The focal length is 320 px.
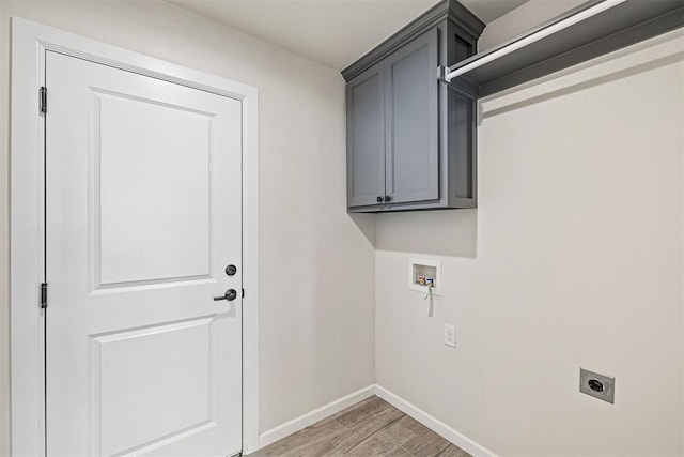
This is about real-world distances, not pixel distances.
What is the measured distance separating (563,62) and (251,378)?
2232mm

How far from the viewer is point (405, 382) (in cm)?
221

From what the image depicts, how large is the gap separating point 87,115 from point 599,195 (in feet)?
7.22

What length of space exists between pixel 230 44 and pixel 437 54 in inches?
43.9

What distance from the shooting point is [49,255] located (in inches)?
51.3

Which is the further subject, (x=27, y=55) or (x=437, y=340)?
(x=437, y=340)

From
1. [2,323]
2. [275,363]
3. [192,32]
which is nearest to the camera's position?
[2,323]

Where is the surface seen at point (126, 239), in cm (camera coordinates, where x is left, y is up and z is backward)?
(100, -5, -147)

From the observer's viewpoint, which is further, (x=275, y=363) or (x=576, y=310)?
(x=275, y=363)

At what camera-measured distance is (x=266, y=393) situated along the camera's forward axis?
1.89 meters

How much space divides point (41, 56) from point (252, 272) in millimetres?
1295

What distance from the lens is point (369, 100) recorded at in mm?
2025

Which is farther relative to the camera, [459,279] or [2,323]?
[459,279]

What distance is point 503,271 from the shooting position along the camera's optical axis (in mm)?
1646

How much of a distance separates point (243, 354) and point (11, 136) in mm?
1413

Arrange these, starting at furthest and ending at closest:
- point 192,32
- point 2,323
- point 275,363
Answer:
point 275,363, point 192,32, point 2,323

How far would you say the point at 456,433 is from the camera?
1.86 metres

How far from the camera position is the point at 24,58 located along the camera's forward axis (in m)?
1.24

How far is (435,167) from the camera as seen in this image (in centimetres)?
159

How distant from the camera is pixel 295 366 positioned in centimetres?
202

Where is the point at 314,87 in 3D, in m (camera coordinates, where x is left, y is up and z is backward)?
(0.18, 0.93, -2.09)

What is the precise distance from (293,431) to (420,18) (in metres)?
2.49

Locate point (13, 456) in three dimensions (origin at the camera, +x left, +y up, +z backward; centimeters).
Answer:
(128, -89, -123)
